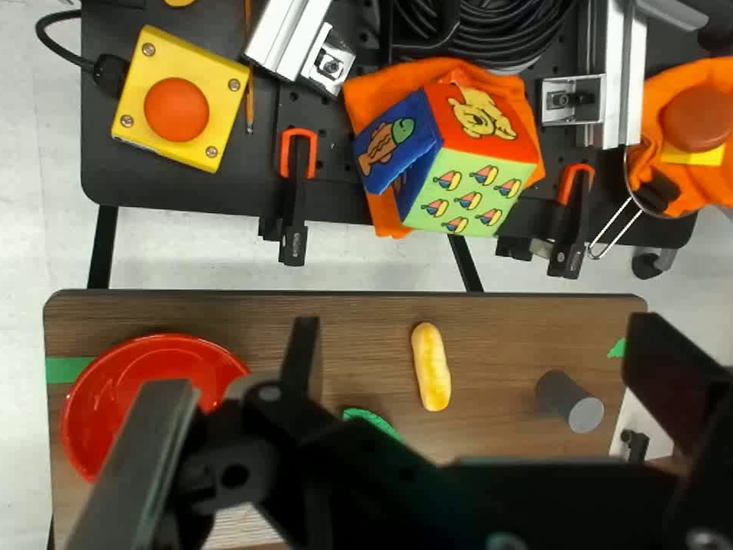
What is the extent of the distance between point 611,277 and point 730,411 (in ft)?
4.809

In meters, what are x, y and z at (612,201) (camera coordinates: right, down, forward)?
(0.240, -0.072, 0.543)

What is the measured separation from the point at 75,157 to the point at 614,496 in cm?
115.6

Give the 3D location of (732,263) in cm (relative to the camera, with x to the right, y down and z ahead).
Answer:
(102.3, -3.1, 154.9)

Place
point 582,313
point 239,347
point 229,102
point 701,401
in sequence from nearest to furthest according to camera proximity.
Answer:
point 701,401, point 229,102, point 239,347, point 582,313

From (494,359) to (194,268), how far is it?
2.498 ft

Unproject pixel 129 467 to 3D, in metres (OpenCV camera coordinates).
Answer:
(-0.039, 0.032, 0.093)

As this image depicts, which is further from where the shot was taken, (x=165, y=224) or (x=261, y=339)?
(x=165, y=224)

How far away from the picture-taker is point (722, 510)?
0.242 ft

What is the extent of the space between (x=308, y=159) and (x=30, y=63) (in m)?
0.813

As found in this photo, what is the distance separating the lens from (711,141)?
489mm

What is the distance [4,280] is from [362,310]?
87.7 centimetres

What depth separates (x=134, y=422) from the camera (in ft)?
0.341

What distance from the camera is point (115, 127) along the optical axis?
371 mm

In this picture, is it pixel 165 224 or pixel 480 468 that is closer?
pixel 480 468

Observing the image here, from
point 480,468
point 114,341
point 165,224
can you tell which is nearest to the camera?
point 480,468

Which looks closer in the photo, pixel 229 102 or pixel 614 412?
pixel 229 102

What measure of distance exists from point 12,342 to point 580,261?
1.094m

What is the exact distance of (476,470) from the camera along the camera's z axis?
0.304ft

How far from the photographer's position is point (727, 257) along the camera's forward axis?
1.538 m

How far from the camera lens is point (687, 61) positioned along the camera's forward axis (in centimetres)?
51.8

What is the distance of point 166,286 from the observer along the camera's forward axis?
1.164 metres

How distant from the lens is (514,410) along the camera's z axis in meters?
0.626
